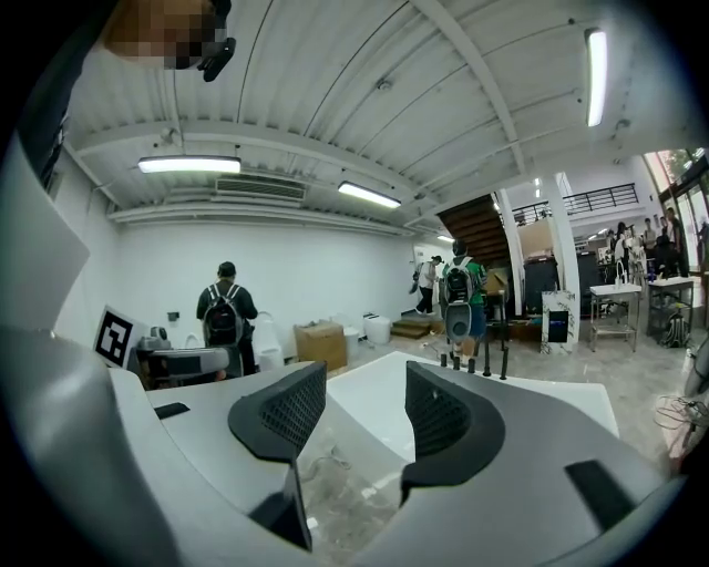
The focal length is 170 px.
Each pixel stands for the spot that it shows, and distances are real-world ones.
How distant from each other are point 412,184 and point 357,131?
1.405 m

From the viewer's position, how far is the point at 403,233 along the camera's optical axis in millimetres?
4232

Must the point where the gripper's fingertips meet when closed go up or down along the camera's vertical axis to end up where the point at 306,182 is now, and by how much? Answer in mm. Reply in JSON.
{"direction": "up", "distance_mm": 1452}

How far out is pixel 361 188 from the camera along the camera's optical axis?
217.7cm

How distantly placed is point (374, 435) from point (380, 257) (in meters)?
3.965

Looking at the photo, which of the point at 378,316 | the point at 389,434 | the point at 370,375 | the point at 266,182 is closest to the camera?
the point at 389,434

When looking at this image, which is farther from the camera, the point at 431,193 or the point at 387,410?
the point at 431,193

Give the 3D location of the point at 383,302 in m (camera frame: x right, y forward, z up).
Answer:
(0.582, 4.197, -0.519)

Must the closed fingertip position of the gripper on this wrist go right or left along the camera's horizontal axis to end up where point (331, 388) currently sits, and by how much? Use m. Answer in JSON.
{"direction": "left", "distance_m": 0.179}

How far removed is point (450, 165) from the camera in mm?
2134

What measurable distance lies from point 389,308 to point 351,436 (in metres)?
3.679

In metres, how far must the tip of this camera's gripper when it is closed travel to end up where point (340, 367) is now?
2.632

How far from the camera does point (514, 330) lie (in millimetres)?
2150

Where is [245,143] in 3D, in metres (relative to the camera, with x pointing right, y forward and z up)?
(-1.154, 1.180, 1.392)

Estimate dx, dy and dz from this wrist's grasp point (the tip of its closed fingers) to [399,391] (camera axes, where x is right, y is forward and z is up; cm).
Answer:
(23.0, 75.4, -58.2)

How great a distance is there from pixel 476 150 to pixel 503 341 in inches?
111.07

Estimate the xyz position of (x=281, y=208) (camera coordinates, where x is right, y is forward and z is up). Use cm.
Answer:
(-127.0, 241.8, 118.8)

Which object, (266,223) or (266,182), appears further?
(266,223)

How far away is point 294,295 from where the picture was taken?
292.8cm

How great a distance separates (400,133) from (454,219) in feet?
9.178

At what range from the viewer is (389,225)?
383.4cm

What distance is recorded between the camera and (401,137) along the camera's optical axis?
1.626 m

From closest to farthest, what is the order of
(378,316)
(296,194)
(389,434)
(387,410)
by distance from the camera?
1. (389,434)
2. (387,410)
3. (296,194)
4. (378,316)

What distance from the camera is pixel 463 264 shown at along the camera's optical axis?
5.678 ft

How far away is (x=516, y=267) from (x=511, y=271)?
1.875 feet

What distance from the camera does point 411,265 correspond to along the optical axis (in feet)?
16.580

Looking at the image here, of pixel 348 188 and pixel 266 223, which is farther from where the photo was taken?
pixel 266 223
